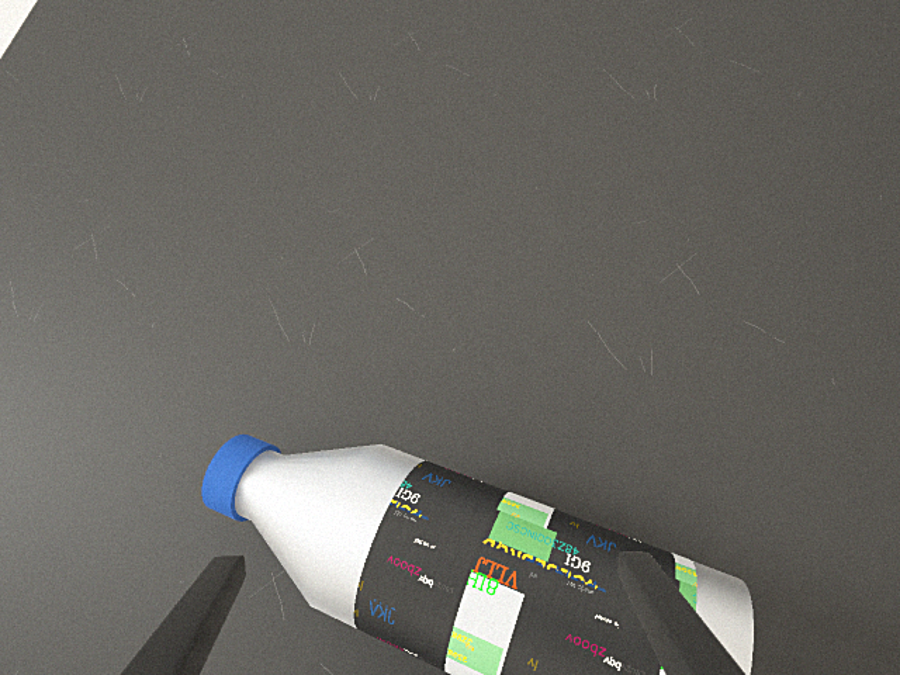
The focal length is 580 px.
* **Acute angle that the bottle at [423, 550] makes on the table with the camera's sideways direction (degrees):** 22
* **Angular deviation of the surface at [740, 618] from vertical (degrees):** 55
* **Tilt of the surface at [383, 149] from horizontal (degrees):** 0
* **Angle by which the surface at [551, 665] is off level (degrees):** 28
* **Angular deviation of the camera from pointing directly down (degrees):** 26
